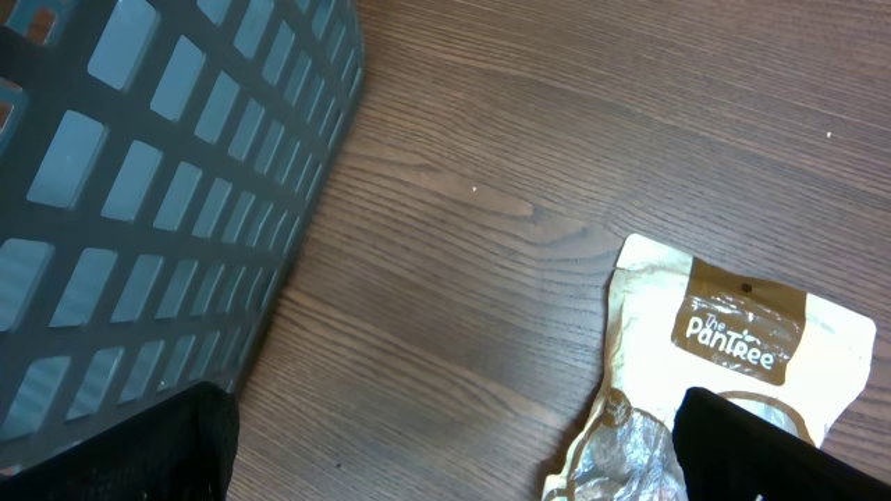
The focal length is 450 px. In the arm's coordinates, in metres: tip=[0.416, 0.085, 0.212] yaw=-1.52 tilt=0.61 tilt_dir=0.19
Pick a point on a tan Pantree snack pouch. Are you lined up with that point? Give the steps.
Tan Pantree snack pouch: pixel (713, 329)
Spot straight below the gripper: (474, 347)
Gap right in the picture ≈ 0.147 m
Gap up in the picture ≈ 0.015 m
Picture right, in the arm's axes = (cos(yaw), sin(yaw)) = (cos(-1.52), sin(-1.52)) = (0.051, -0.999)
Picture up, in the arm's axes = (-sin(yaw), cos(yaw)) = (0.999, 0.051)
Move = gap right × picture right + gap up × picture up = 0.147 × (0.051, -0.999) + 0.015 × (0.999, 0.051) = (0.022, -0.146) m
Goal = tip + move = (0.416, 0.085) + (0.022, -0.146) = (0.438, -0.061) m
Length of the move = √(0.022² + (-0.146)²) = 0.148 m
Lined up (within 0.02 m)? 0.148 ≥ 0.02, so no
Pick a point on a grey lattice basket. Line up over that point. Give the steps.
Grey lattice basket: pixel (177, 99)
Spot straight below the gripper: (474, 347)
Gap right in the picture ≈ -0.094 m
Gap up in the picture ≈ 0.090 m
Picture right, in the arm's axes = (cos(yaw), sin(yaw)) = (cos(-1.52), sin(-1.52)) = (0.051, -0.999)
Picture up, in the arm's axes = (-sin(yaw), cos(yaw)) = (0.999, 0.051)
Move = gap right × picture right + gap up × picture up = -0.094 × (0.051, -0.999) + 0.090 × (0.999, 0.051) = (0.085, 0.098) m
Goal = tip + move = (0.416, 0.085) + (0.085, 0.098) = (0.501, 0.183) m
Length of the move = √(0.085² + 0.098²) = 0.130 m
Lined up before the move (within 0.02 m)? 0.130 ≥ 0.02, so no
